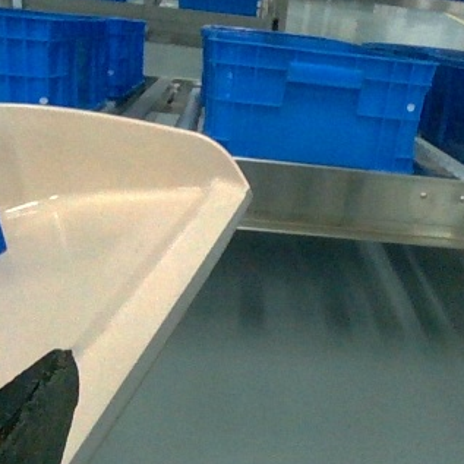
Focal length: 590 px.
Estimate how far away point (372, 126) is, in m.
0.815
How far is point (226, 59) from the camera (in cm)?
75.5
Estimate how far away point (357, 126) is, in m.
0.814
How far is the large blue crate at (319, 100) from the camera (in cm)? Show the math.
True size ≈ 29.7 cm
Edge pixels: (202, 88), (420, 111)
Apparent size = √((420 − 202)² + (111 − 88)²) = 219 px
Distance = focal length × true size ÷ apparent size = 590 × 29.7 ÷ 219 = 80.0 cm
